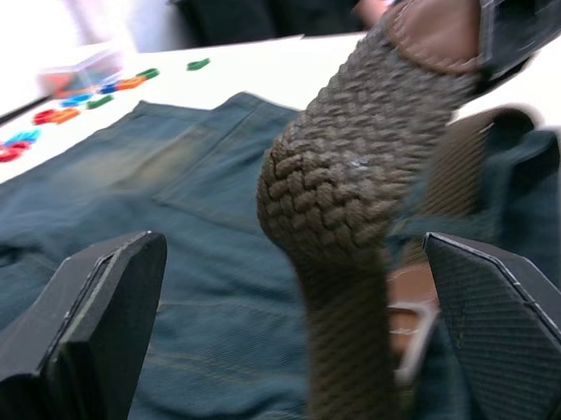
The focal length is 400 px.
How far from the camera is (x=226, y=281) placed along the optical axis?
237 mm

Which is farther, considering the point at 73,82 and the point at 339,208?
the point at 73,82

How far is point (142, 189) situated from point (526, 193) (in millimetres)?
294

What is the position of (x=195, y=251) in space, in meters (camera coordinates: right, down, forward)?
(-0.058, 0.028, 0.275)

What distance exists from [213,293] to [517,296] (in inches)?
7.28

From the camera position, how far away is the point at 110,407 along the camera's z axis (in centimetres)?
6.4

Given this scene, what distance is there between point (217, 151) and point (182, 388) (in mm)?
251

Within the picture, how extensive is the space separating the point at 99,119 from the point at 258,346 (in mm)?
503

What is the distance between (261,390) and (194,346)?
1.81 inches

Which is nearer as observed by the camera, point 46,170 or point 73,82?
point 46,170

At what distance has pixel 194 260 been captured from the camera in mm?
266

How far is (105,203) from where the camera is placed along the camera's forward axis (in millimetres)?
339

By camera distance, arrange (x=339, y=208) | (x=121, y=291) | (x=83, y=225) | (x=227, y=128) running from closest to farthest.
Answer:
(x=121, y=291), (x=339, y=208), (x=83, y=225), (x=227, y=128)

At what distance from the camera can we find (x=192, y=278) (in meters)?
0.25

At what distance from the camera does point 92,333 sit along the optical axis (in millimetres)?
57

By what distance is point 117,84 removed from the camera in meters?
0.70

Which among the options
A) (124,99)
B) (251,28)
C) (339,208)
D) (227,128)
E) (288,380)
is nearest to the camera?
(339,208)

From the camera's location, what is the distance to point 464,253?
0.08 metres

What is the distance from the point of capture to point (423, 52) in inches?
5.36

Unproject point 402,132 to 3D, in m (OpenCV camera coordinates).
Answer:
(0.038, -0.024, 0.126)

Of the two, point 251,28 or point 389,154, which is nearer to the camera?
point 389,154

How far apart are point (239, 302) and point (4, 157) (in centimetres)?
47.7

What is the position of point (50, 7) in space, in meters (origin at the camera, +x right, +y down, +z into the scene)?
(-0.415, -0.366, 0.726)
